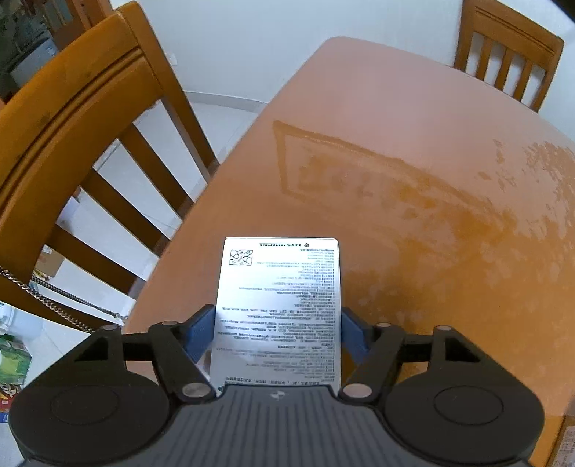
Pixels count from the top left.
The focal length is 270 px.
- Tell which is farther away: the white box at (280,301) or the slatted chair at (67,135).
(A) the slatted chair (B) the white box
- A
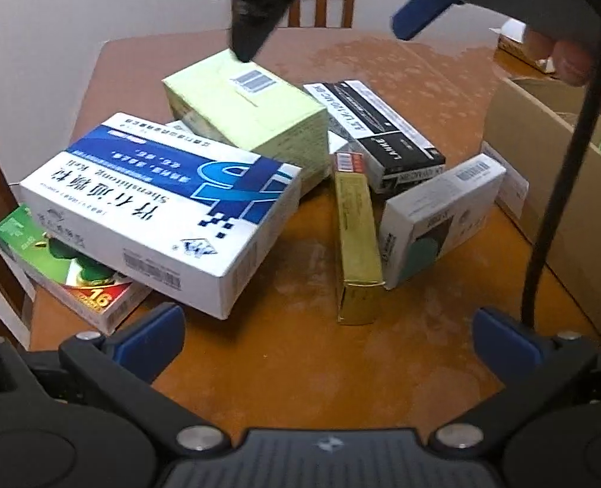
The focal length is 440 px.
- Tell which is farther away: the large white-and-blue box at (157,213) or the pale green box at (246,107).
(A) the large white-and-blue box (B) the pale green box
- B
